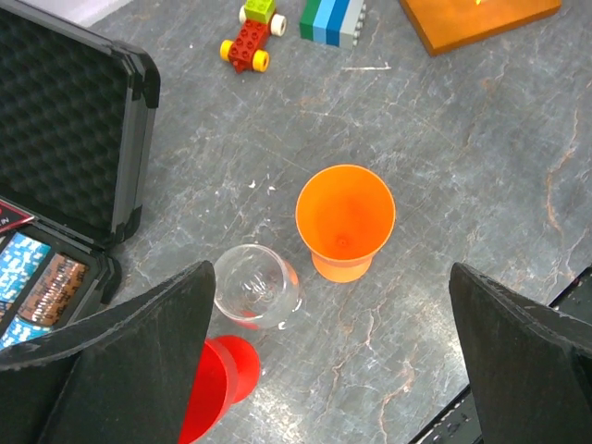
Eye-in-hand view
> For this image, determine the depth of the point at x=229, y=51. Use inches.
21.6 in
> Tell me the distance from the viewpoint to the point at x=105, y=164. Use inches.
17.3 in
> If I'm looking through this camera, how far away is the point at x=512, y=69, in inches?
21.1 in
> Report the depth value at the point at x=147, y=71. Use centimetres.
38.1 cm
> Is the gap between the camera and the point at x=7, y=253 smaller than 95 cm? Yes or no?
yes
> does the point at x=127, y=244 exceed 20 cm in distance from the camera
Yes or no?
yes
